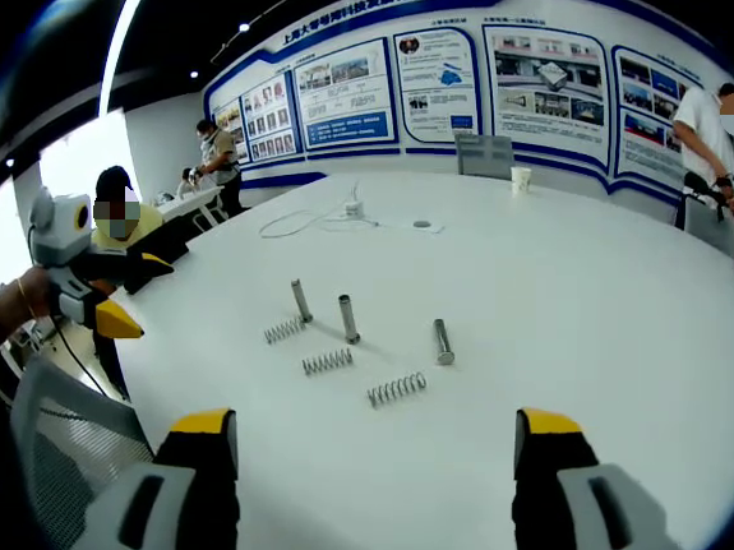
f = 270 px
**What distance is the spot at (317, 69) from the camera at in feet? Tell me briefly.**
Estimated at 7 ft.

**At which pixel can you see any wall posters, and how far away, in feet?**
(349, 93), 7 ft

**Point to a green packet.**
This image doesn't seem to have a green packet in it.

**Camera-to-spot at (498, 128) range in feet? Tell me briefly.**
About 6 ft.

